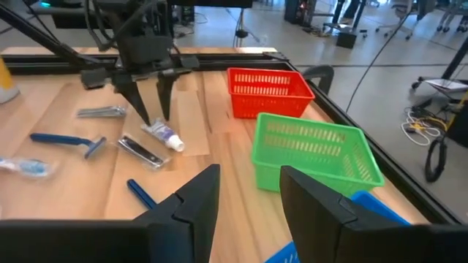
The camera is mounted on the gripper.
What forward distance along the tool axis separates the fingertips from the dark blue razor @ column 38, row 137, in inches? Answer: 8.9in
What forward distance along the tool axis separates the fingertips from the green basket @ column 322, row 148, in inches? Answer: 9.7in
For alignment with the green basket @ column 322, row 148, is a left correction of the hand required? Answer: no
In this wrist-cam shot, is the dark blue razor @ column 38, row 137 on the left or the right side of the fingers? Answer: left
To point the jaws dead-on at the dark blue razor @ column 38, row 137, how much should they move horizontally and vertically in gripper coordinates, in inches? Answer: 11.7in left / 2.9in down
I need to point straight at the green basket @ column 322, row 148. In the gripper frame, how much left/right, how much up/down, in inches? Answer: 5.1in right / 3.9in down
